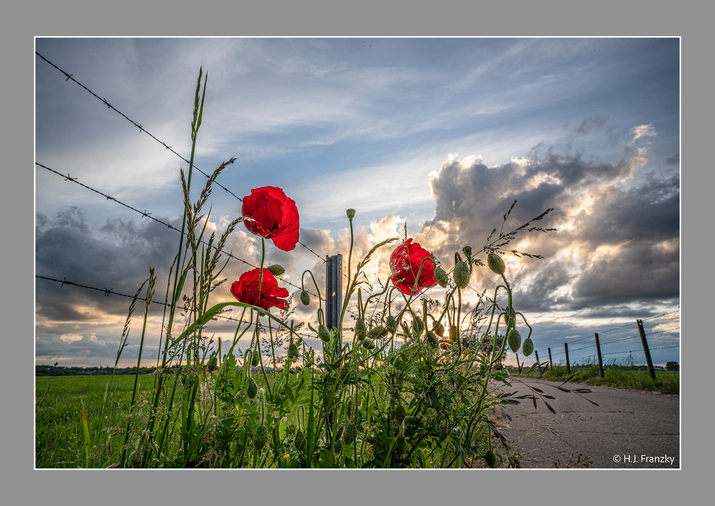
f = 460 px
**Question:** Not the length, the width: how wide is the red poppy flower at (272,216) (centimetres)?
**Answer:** 7.5 centimeters

